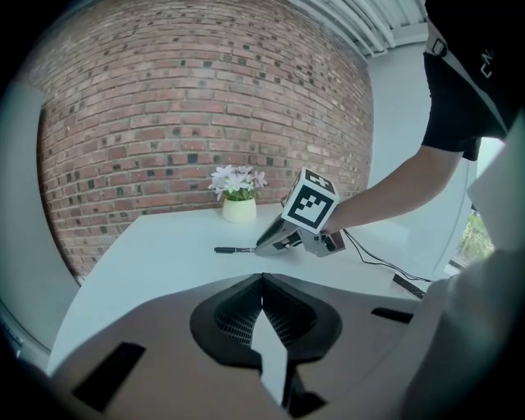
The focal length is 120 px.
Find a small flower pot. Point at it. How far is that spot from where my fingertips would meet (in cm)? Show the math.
Where the fingertips would meet: at (270, 268), depth ≈ 11.0 cm
Small flower pot: at (235, 212), depth ≈ 42.3 cm
Forward = object depth - fingertip depth = 42.3 - 11.0 = 31.3 cm
Right of the fingertips ≈ -9.8 cm
Down from the fingertips ≈ -5.1 cm
Straight-line distance = √(forward² + right² + down²) = √(31.3² + (-9.8)² + (-5.1)²) = 33.2 cm
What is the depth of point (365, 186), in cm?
119.4
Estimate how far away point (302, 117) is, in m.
0.626
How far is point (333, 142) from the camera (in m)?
0.785
